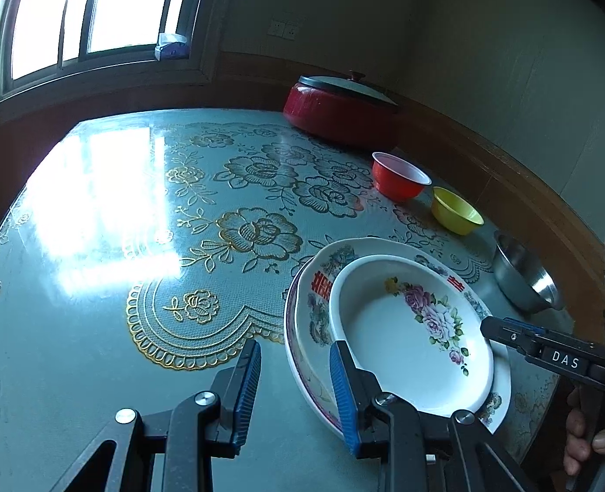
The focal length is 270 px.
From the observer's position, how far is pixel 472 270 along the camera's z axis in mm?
358

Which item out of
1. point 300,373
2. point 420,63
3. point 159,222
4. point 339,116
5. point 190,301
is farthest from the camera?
point 420,63

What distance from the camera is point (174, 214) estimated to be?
27.8cm

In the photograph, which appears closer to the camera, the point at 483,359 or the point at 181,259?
the point at 483,359

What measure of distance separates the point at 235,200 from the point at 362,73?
5.117ft

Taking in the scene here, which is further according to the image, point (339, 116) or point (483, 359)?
point (339, 116)

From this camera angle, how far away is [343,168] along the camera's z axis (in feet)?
1.693

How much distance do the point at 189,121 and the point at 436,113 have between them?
4.464 feet

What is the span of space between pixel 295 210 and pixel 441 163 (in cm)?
135.3

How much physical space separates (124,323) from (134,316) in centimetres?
1.1

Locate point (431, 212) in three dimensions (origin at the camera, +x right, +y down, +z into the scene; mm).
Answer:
(250, -70, 476)

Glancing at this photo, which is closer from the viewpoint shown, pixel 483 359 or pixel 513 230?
pixel 483 359

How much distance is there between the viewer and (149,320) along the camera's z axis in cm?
17.4

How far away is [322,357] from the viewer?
134 mm

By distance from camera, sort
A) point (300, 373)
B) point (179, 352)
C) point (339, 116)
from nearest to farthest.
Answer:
point (300, 373) → point (179, 352) → point (339, 116)

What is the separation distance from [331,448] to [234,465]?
63 millimetres

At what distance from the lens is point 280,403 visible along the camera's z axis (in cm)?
15.5

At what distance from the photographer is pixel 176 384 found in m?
0.144

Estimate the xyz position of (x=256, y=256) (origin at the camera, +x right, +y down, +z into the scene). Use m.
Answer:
(-0.044, 0.010, 0.259)

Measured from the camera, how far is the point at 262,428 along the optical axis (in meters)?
0.138

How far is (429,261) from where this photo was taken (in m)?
0.254

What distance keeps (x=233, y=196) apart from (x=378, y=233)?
197 mm

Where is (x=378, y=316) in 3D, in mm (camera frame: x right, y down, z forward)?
(62, 56, 206)
